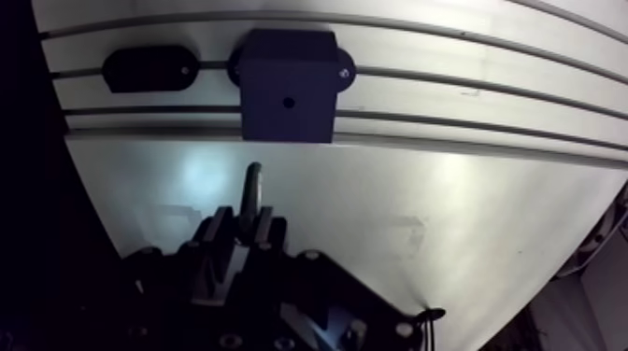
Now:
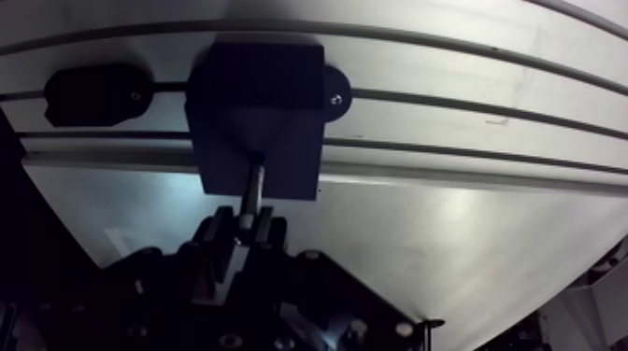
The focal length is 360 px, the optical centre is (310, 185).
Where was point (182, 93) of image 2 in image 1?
[224, 71]
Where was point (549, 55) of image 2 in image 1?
[506, 35]
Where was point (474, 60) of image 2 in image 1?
[447, 41]
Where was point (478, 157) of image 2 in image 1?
[459, 126]
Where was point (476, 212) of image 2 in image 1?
[463, 179]
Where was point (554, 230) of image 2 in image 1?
[537, 200]
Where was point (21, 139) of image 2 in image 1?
[66, 117]
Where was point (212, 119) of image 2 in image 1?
[258, 71]
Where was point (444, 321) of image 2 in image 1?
[444, 311]
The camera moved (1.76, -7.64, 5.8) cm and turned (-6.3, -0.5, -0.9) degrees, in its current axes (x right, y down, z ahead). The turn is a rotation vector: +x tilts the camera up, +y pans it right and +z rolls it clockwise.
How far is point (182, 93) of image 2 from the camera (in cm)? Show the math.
Match in image 1: (224, 71)
Lens distortion: too large to triangulate
Depth by eye: about 25.2 cm
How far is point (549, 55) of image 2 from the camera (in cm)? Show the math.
Match in image 1: (506, 35)
Lens distortion: too large to triangulate
Depth by eye: about 20.9 cm
